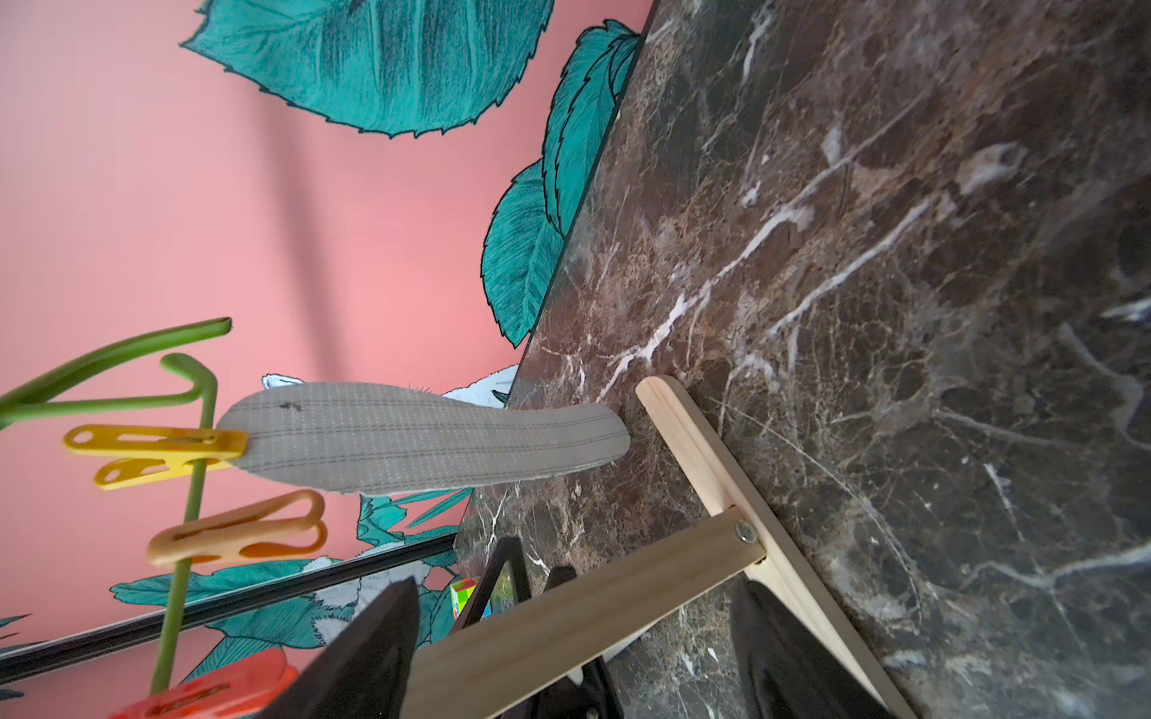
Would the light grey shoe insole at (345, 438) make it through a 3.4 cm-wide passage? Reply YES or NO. NO
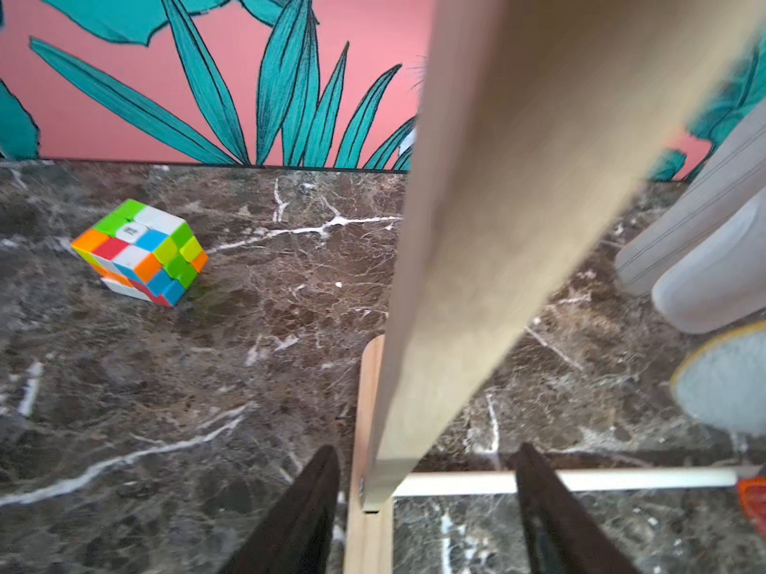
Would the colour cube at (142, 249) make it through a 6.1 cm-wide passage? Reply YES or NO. NO
